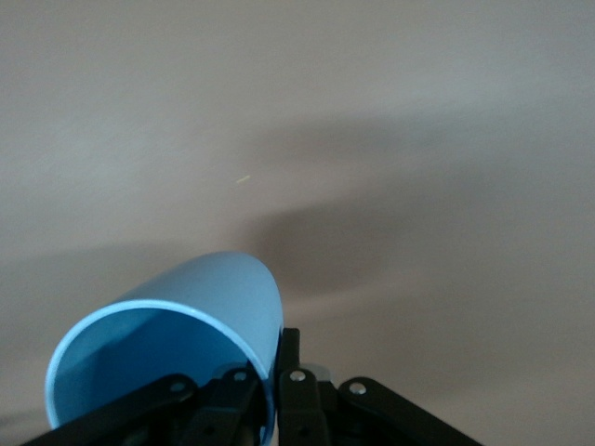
(1) Find the cup. Give the pixel, then the depth in centimetres.
Solution: (201, 312), 11 cm
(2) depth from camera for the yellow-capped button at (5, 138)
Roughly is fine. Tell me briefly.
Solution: The camera can't see the yellow-capped button from here.
